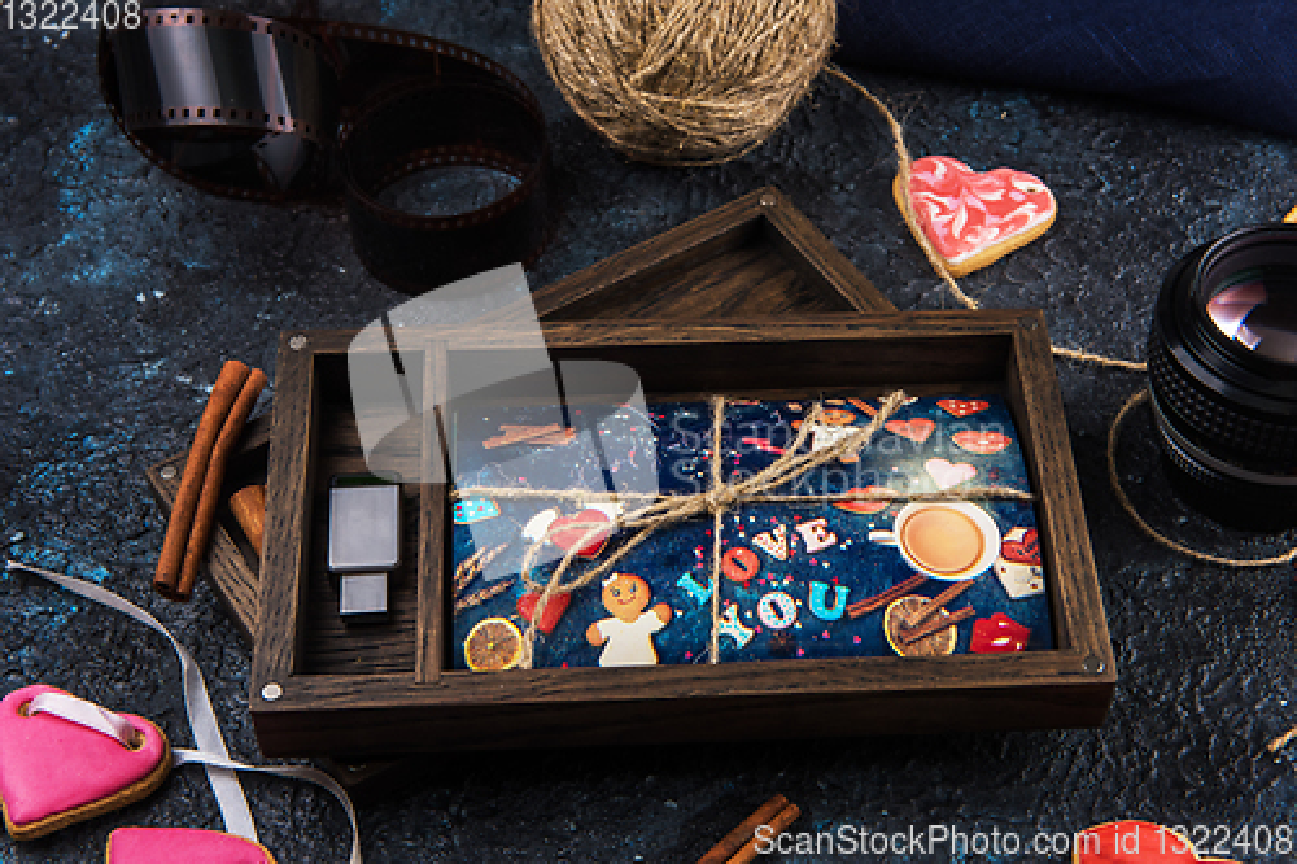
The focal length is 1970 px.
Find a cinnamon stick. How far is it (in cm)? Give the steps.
Position in the image: (195, 473)
Edges: (159, 592), (234, 361)
Size in pixels = sqrt((234 - 159)**2 + (592 - 361)**2) = 243 px
True size ~ 7.1 cm
Depth = focal length * true size / size in pixels = 1970 * 7.1 / 243 = 57.6 cm
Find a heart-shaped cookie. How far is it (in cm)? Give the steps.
Position in the image: (1137, 847)
Edges: (1077, 841), (1236, 862)
Size in pixels = sqrt((1236 - 1077)**2 + (862 - 841)**2) = 160 px
True size ~ 4.4 cm
Depth = focal length * true size / size in pixels = 1970 * 4.4 / 160 = 54.2 cm
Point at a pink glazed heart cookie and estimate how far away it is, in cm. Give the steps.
Position in the image: (182, 847)
Edges: (110, 844), (268, 852)
Size in pixels = sqrt((268 - 110)**2 + (852 - 844)**2) = 158 px
True size ~ 4.4 cm
Depth = focal length * true size / size in pixels = 1970 * 4.4 / 158 = 54.9 cm
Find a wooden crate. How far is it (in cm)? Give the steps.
Position in the image: (662, 701)
Edges: (258, 616), (1082, 515)
Size in pixels = sqrt((1082 - 258)**2 + (616 - 515)**2) = 830 px
True size ~ 22.0 cm
Depth = focal length * true size / size in pixels = 1970 * 22.0 / 830 = 52.2 cm
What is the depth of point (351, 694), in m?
0.506
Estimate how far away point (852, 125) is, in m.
0.695
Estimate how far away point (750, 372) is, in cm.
56.9
